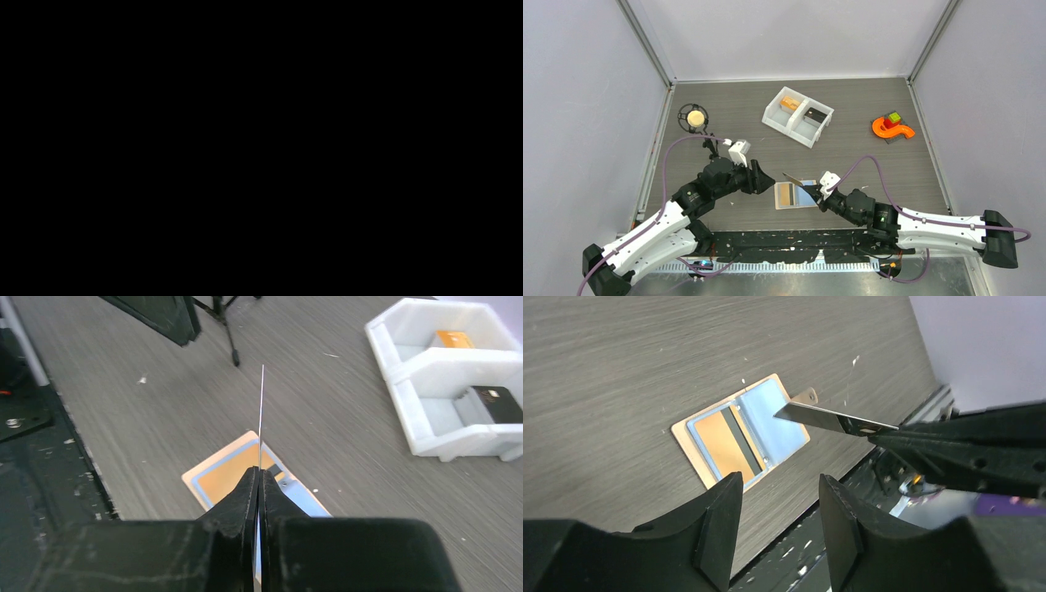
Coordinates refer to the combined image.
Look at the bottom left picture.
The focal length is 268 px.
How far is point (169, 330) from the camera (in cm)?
15.7
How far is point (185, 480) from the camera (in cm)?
29.9
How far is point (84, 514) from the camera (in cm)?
27.3
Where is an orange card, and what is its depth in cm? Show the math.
Pixel: (453, 339)
Edges: (440, 339), (471, 340)
Apparent size = √((471 - 440)² + (340 - 339)²) = 31 px
Real size ≈ 5.2 cm
Depth = focal length × real size / apparent size = 268 × 5.2 / 31 = 45.0 cm
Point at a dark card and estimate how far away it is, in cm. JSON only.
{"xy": [496, 400], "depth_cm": 35.6}
